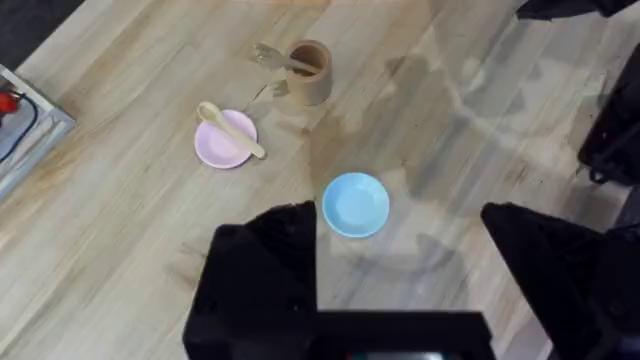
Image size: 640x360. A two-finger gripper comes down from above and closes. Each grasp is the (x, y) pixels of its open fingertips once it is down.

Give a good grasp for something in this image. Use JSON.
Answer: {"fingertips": [[319, 196], [391, 216]]}

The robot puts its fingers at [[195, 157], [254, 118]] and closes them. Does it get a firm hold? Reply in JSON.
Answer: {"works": true}

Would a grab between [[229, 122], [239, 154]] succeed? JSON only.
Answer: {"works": false, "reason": "too_narrow"}

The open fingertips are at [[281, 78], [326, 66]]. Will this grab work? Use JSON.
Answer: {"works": false, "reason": "finger_hits_object"}

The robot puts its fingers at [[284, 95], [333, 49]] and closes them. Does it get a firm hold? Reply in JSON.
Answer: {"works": true}

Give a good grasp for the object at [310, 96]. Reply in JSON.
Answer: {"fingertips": [[268, 78], [335, 62]]}

